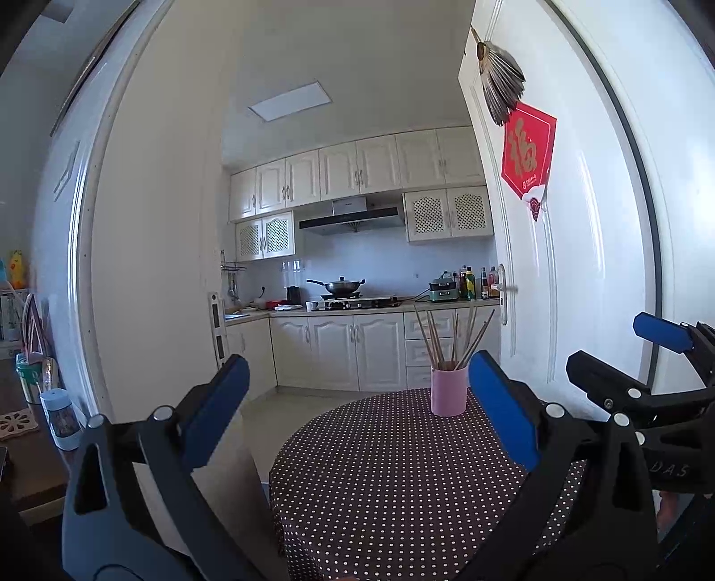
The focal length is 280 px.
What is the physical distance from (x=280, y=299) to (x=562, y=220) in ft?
8.925

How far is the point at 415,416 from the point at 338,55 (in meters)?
1.761

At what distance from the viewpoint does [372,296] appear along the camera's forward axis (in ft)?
8.541

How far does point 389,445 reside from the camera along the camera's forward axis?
0.425 metres

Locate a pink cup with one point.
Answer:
(447, 395)

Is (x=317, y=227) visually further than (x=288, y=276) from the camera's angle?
No

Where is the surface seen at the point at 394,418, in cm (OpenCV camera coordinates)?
(7.5, 30.1, 53.4)

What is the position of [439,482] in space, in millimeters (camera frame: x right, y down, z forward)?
(114, 295, 304)

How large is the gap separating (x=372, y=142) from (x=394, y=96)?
60.1 cm

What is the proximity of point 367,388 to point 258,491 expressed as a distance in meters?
1.749

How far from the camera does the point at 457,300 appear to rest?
210.8 cm

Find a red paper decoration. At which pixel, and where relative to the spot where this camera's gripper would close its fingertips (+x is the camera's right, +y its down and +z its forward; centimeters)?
(527, 156), offset (49.3, -38.9, 51.9)

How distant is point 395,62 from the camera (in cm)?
131.9

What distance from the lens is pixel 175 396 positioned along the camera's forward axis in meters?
0.321

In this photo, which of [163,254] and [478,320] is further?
[478,320]

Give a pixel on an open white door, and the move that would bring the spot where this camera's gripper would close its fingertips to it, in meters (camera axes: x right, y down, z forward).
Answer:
(581, 224), offset (0.499, -0.153, 0.336)

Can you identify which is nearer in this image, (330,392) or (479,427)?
(479,427)

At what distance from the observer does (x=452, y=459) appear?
35.5 cm

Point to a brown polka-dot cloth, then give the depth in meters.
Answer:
(393,482), 0.321 meters

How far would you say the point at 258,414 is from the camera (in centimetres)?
181.7

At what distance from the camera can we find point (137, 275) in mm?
291
